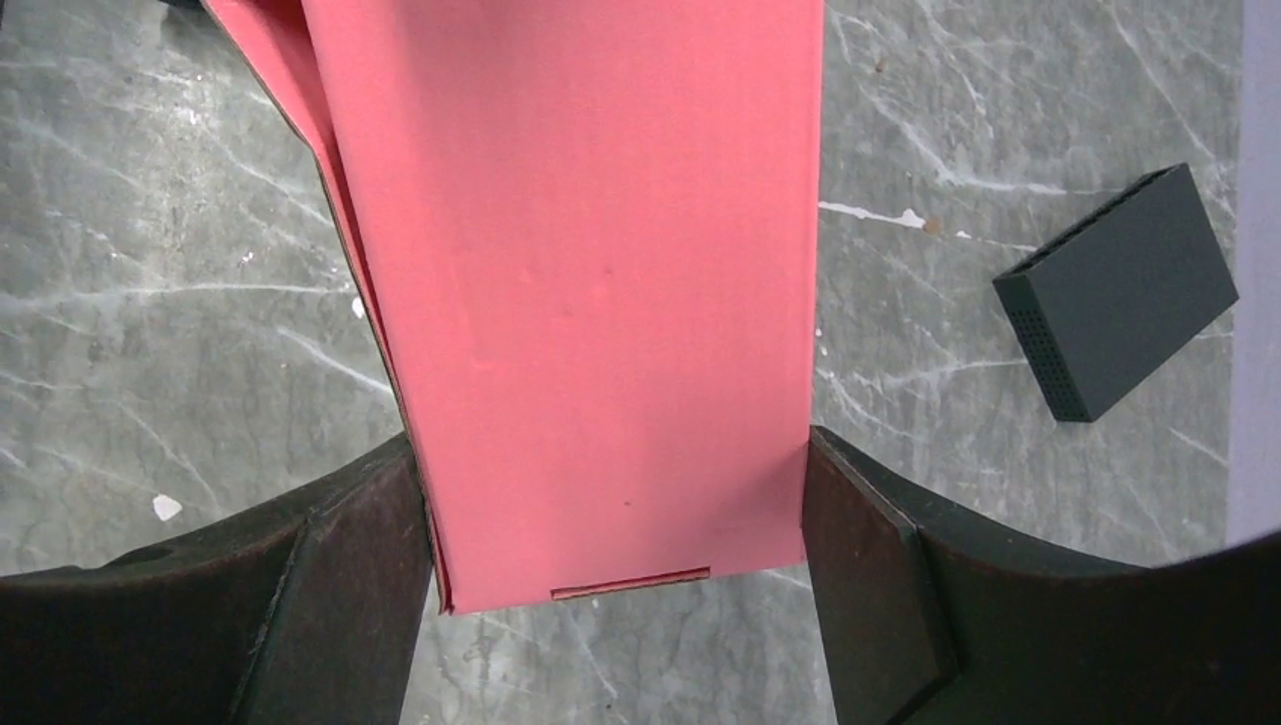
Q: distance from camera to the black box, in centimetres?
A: 39.5 cm
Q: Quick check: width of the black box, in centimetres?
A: 10.4 cm
